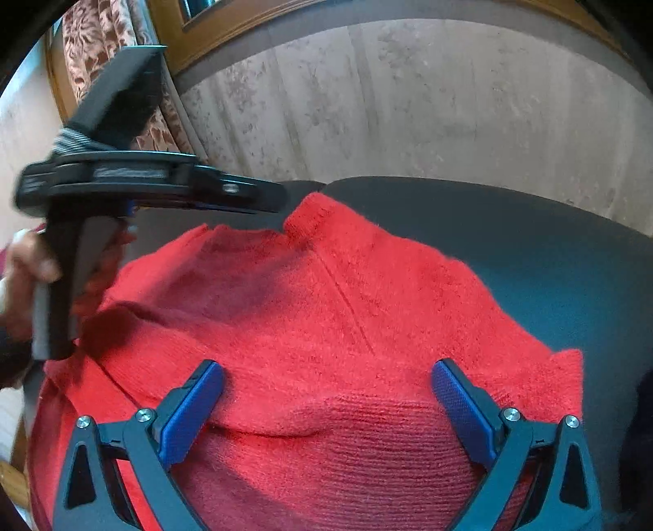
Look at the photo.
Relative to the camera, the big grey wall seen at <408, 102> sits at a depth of 345 millimetres.
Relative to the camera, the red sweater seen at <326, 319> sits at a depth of 142 millimetres.
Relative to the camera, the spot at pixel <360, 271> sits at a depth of 160 millimetres.
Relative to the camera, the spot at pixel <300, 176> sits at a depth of 569 millimetres.
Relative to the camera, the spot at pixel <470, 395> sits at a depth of 72 millimetres.
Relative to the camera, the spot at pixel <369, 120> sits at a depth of 404 millimetres.
